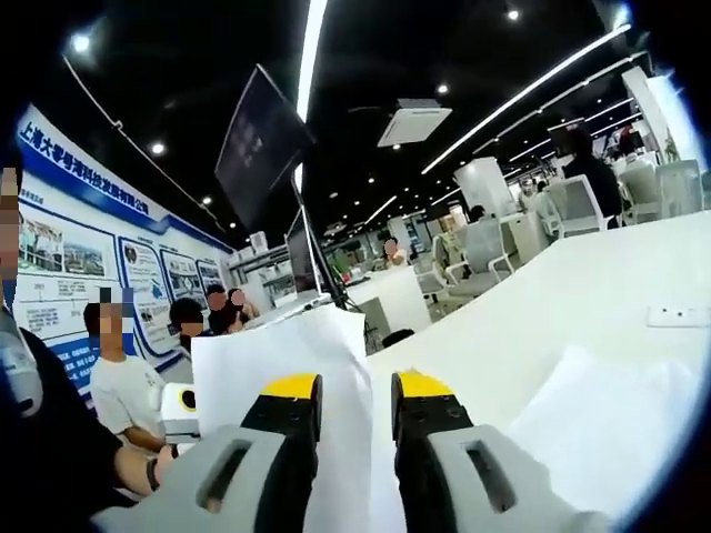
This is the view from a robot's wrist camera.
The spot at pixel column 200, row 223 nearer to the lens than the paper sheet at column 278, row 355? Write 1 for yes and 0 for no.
0
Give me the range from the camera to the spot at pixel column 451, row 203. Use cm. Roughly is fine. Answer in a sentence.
Looking through the camera, the spot at pixel column 451, row 203 is about 485 centimetres away.
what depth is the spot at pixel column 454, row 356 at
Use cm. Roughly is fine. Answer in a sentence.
In this image, the depth of the spot at pixel column 454, row 356 is roughly 34 centimetres.
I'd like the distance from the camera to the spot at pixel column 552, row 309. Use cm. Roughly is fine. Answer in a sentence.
The spot at pixel column 552, row 309 appears at a camera distance of 30 centimetres.
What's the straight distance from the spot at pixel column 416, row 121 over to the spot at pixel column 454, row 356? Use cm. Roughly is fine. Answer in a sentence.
The spot at pixel column 454, row 356 lies at a distance from the spot at pixel column 416, row 121 of about 327 centimetres.
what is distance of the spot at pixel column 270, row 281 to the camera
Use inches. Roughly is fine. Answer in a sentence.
Along the camera's viewing axis, the spot at pixel column 270, row 281 is 180 inches out.
